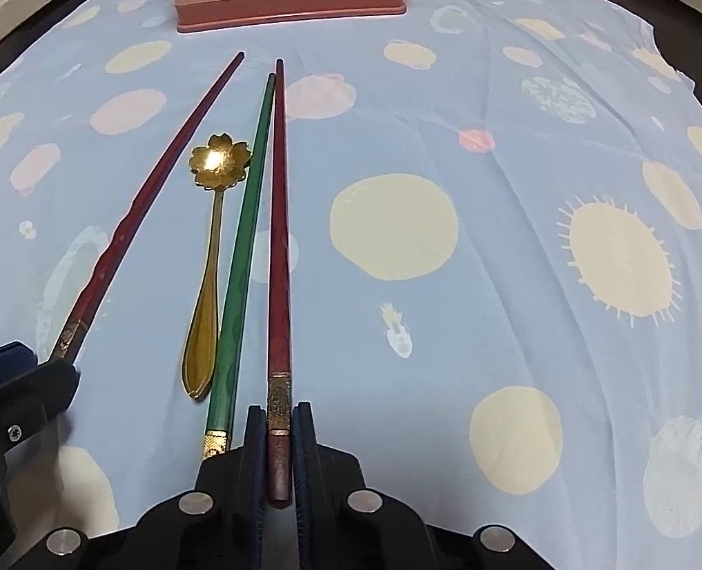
Question: Range to the surface at x=516, y=272? Measure in inches. Round it.
Answer: About 6 inches

Question: Q: distance between the surface at x=363, y=53 and the surface at x=18, y=283? Measure in inches. Round it.
Answer: About 9 inches

Question: What's the camera's distance to the surface at x=328, y=311? Measure in inches. Round it.
Answer: About 6 inches

Question: Range to the surface at x=18, y=283? Measure in inches. Round it.
Answer: About 6 inches

Question: the depth at the surface at x=475, y=499? Measure in inches. Round it.
Answer: About 4 inches

Question: The surface at x=18, y=339 is how far from the camera? Measure in inches. Round it.
Answer: About 5 inches

